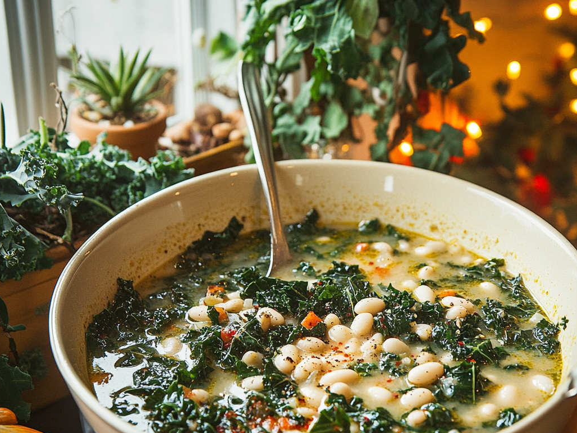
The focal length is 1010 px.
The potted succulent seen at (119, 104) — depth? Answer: The potted succulent seen at (119, 104) is at a depth of 0.885 m.
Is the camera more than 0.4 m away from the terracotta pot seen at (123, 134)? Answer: yes
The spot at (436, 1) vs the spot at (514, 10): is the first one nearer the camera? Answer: yes
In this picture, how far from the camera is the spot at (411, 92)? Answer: The camera sees the spot at (411, 92) at a depth of 0.849 m.
